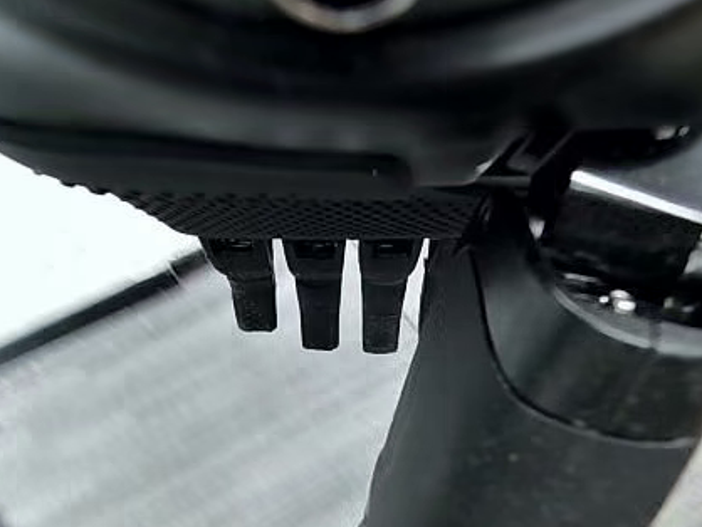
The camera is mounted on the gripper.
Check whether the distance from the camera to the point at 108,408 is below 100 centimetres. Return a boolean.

true

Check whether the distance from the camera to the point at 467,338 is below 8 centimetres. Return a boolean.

true

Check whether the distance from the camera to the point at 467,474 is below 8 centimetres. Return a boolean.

true

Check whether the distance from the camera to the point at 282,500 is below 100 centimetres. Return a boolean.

true

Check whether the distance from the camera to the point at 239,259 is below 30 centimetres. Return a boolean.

true

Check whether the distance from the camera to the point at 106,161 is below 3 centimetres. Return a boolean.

false

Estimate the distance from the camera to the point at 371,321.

Estimated at 18 centimetres.

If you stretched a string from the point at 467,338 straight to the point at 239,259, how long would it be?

That's roughly 8 centimetres.

